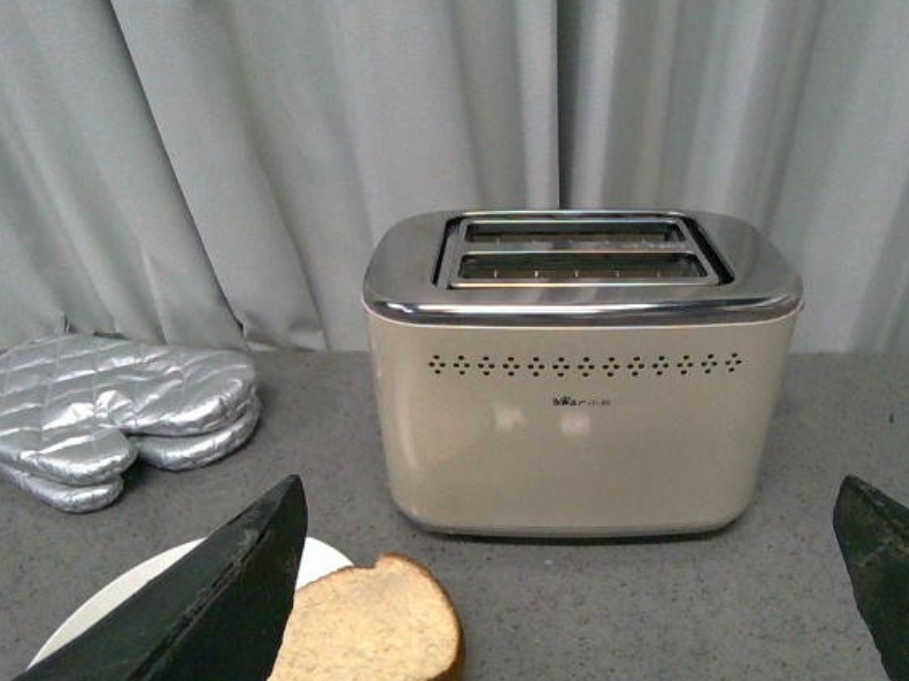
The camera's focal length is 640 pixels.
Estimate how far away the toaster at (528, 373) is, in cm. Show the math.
Actual size: about 22.9 cm
Edges: (374, 373), (780, 373)
Size in pixels = 780 - 374 = 406 px
Depth = focal length * actual size / size in pixels = 640 * 22.9 / 406 = 36.1 cm
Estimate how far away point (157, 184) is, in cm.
54.0
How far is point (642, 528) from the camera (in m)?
0.41
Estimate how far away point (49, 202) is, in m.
0.58
